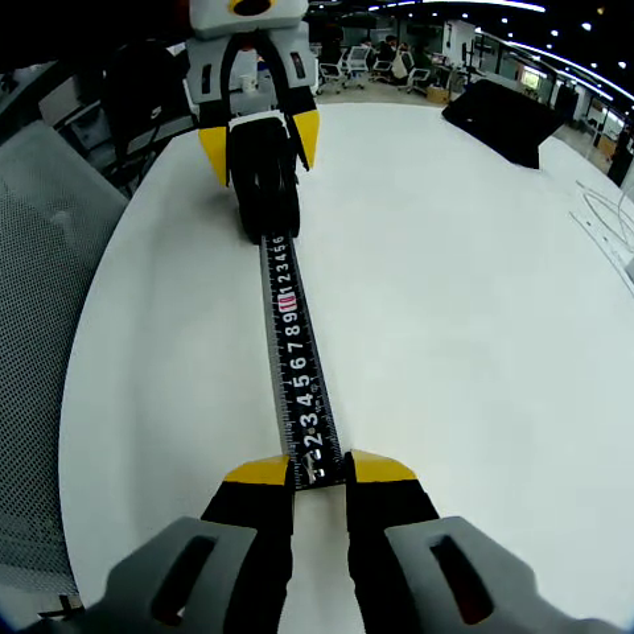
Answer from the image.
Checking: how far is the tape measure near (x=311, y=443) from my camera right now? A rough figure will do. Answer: Maybe 12 cm.
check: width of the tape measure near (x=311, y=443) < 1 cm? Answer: no
